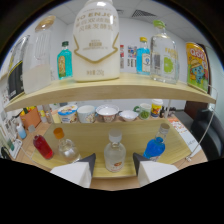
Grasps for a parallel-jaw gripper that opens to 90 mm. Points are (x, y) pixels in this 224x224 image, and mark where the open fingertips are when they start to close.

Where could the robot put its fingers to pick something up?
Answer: [[98, 143], [131, 154]]

